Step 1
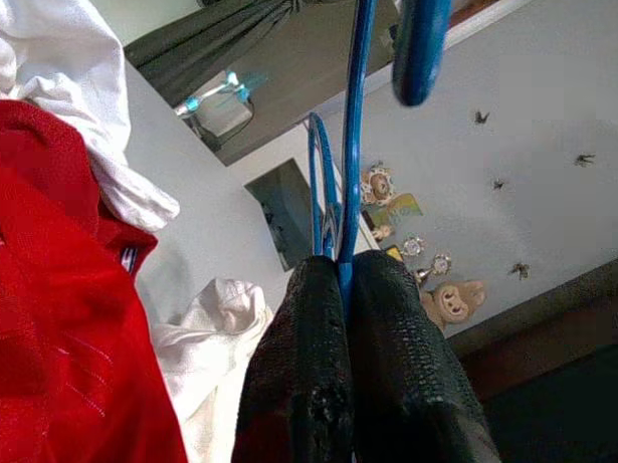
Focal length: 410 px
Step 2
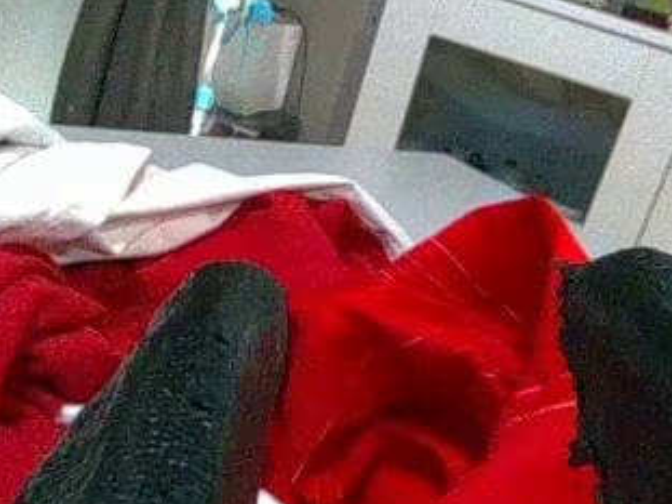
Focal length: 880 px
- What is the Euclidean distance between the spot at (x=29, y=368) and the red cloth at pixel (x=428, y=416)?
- around 10.8 cm
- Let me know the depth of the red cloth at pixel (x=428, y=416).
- around 23.8 cm
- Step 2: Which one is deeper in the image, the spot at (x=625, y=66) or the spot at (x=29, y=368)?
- the spot at (x=625, y=66)
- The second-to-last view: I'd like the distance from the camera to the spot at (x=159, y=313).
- around 32.9 cm
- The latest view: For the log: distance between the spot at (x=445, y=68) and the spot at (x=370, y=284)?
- around 84.2 cm
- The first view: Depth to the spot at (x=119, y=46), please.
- around 26.6 cm
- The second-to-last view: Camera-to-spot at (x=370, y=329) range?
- around 6.9 cm
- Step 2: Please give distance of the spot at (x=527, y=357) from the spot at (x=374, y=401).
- around 5.0 cm
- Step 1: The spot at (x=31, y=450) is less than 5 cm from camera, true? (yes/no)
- no
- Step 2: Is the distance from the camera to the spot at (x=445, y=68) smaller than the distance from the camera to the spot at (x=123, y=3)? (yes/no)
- yes
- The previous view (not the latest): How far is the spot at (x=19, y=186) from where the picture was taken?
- around 17.0 cm
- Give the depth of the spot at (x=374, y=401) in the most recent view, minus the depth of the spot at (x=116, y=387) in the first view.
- 7.9 cm
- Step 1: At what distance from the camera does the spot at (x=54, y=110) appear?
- around 24.4 cm
